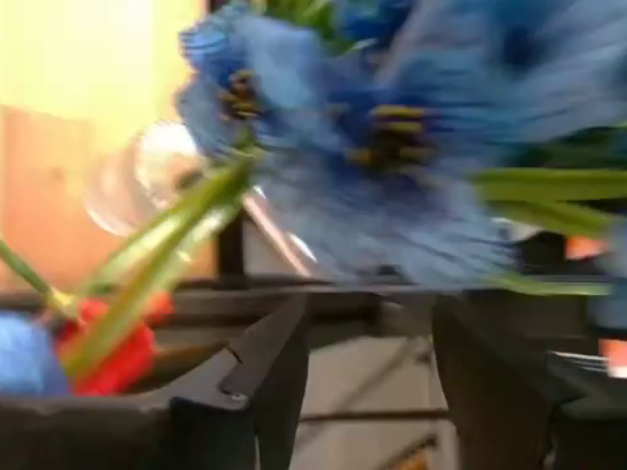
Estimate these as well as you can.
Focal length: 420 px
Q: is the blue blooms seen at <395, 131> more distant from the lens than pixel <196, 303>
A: No.
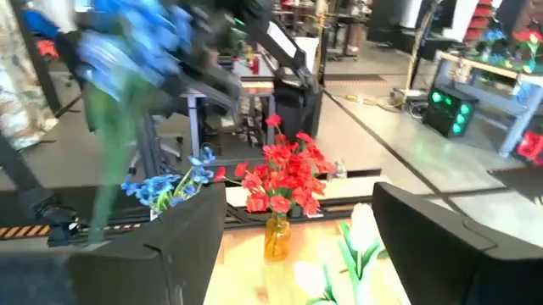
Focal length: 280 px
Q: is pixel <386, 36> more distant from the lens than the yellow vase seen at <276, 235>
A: Yes.
